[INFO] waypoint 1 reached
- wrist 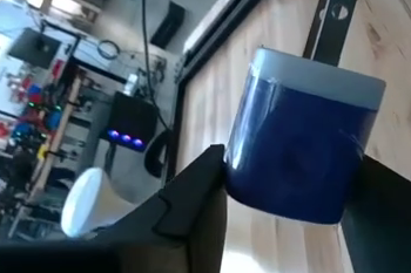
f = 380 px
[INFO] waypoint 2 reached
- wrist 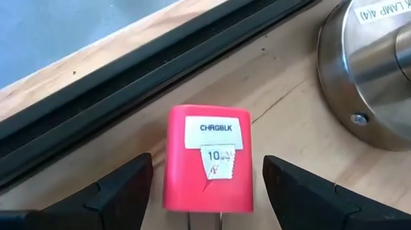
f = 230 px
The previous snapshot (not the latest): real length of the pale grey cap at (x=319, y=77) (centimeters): 2.8
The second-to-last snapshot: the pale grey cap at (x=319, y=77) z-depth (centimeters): 7.8
